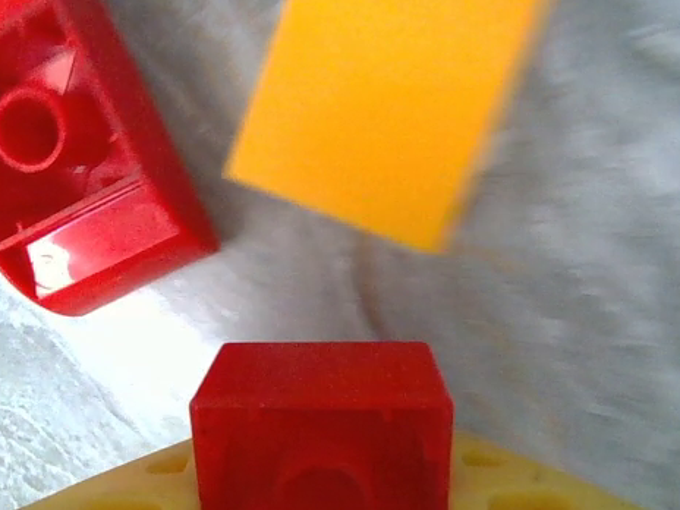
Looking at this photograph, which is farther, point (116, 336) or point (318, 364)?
point (116, 336)

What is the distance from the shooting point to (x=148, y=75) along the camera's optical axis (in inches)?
4.30

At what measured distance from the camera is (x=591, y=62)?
103mm

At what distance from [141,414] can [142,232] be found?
0.154 ft

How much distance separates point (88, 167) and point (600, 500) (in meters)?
0.094

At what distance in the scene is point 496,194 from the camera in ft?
0.354

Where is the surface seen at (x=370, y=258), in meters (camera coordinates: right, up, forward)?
(0.006, -0.001, 0.112)

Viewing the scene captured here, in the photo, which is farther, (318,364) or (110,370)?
(110,370)

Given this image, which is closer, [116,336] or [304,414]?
[304,414]

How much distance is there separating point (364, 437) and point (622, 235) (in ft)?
0.232

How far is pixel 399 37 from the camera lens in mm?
75

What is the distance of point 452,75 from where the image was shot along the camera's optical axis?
75 millimetres

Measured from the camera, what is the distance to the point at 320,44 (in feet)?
0.249

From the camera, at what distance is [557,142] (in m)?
0.106

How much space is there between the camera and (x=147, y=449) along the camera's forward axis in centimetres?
12.2

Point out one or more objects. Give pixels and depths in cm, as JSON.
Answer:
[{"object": "curved red brick", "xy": [52, 189], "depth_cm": 10.1}, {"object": "orange brick", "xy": [387, 82], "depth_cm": 7.6}, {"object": "bench", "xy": [608, 337], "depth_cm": 11.1}]

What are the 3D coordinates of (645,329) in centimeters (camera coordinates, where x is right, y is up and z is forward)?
(5.8, -1.4, 11.0)

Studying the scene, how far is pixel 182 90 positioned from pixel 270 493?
0.253 ft
